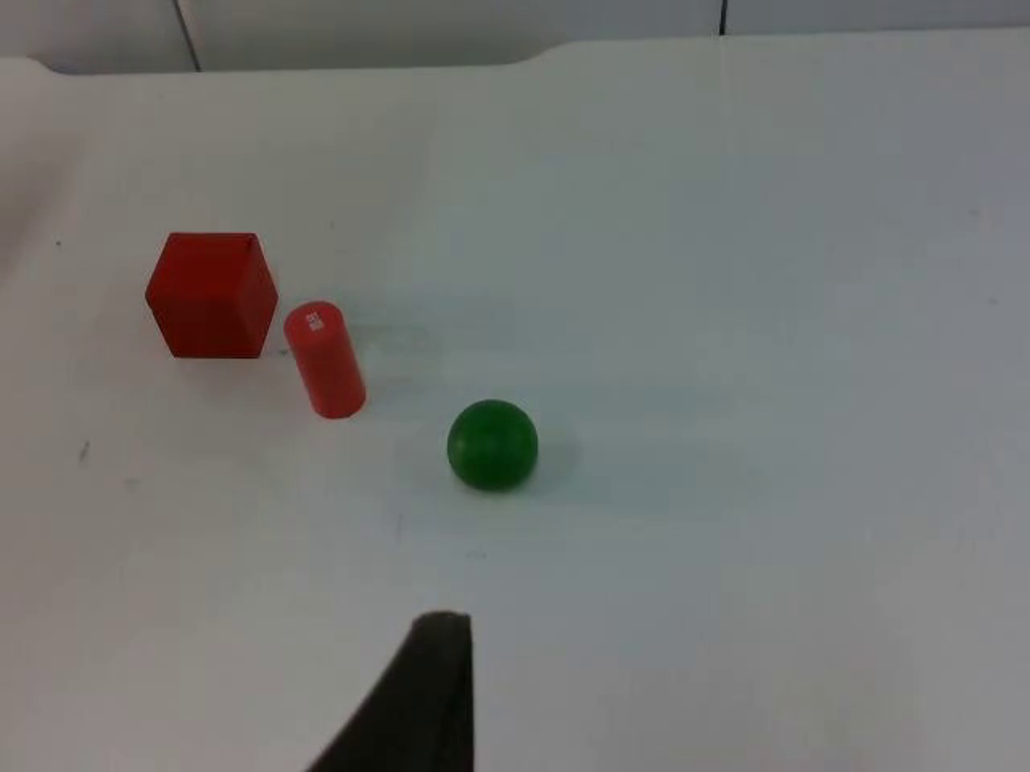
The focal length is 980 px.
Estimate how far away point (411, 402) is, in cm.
51.5
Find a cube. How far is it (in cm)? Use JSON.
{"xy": [211, 293], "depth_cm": 50.5}
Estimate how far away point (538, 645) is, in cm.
42.2
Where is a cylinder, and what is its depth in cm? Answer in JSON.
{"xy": [325, 359], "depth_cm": 47.8}
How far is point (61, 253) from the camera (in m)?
0.61
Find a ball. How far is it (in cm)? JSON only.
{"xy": [491, 446], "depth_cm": 45.3}
